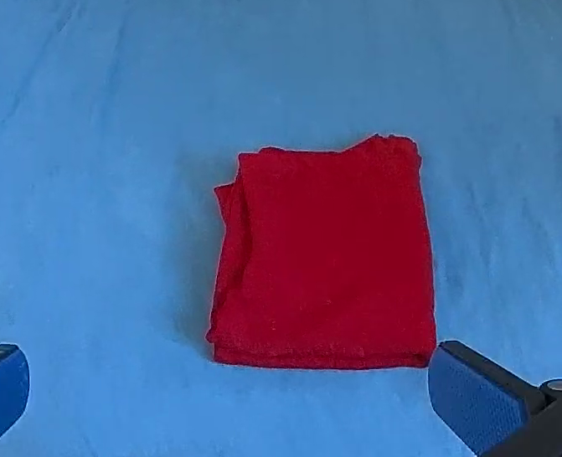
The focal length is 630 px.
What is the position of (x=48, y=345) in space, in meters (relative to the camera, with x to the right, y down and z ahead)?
(-0.236, 0.121, 0.592)

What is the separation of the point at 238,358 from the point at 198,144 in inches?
11.73

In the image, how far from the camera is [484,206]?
707mm

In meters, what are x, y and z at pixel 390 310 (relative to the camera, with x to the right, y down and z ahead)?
(0.111, 0.083, 0.612)

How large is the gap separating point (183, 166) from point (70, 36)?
0.337 meters

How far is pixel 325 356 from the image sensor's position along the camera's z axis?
590 millimetres

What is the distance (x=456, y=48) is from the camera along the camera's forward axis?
0.879 meters

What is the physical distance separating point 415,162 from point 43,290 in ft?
1.468

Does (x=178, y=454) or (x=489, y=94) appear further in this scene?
(x=489, y=94)

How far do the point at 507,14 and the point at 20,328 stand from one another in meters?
0.854

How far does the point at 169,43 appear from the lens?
88.2 cm

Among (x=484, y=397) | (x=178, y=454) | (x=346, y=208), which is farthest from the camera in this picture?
(x=346, y=208)

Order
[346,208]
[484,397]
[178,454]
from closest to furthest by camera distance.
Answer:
[484,397], [178,454], [346,208]

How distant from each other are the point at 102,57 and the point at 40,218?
0.298m

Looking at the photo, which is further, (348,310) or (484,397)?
(348,310)

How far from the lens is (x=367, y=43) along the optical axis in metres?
0.887

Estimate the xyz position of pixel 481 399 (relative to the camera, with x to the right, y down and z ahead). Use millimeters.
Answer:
(40, 34, 116)

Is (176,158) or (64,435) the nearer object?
(64,435)

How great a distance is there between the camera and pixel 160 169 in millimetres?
738

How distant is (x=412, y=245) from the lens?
0.655 m

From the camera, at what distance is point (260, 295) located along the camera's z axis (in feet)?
2.034

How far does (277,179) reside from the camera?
700 mm

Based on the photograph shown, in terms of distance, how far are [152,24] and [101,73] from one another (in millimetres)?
130
